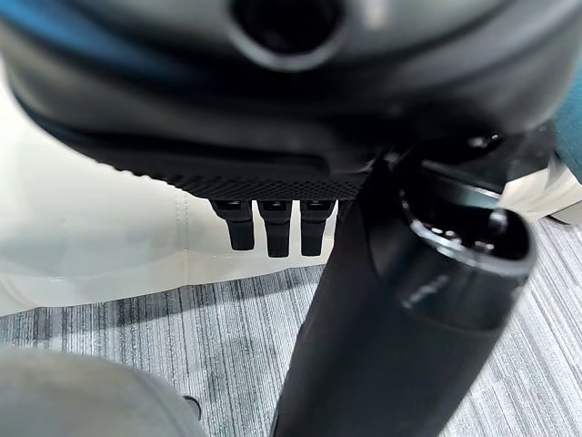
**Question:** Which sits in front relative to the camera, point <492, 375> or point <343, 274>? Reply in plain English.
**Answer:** Should be point <343, 274>.

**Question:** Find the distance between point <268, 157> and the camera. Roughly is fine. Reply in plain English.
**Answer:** Roughly 6 cm from the viewpoint.

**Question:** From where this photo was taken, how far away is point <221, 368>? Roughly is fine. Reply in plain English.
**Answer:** Maybe 61 cm.

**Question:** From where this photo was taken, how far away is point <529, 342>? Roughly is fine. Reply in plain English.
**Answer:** Roughly 85 cm.

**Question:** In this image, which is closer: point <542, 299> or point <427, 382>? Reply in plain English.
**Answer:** It looks like point <427, 382> is nearer.

